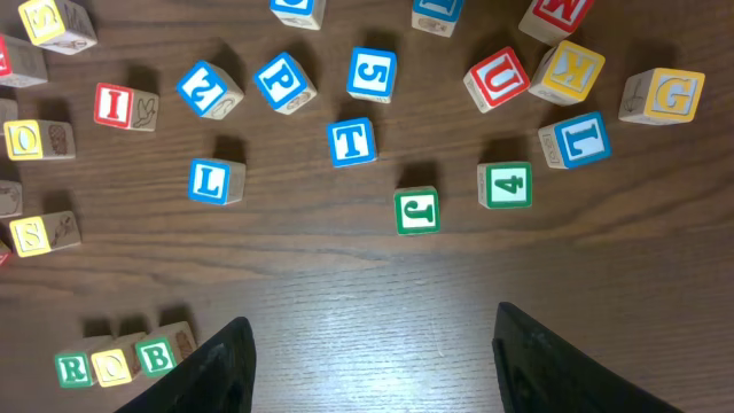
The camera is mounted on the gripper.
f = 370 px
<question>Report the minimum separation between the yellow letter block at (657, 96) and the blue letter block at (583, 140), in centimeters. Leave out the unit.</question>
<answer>2</answer>
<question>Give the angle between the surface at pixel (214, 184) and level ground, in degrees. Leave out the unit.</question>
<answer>0</answer>
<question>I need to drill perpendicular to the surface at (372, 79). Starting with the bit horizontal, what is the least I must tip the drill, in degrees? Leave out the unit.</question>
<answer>90</answer>
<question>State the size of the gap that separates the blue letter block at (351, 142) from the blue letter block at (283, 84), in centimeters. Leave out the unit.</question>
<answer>3</answer>
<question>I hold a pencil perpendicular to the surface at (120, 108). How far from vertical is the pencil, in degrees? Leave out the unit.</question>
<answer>0</answer>
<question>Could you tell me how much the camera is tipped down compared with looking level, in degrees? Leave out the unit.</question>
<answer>81</answer>
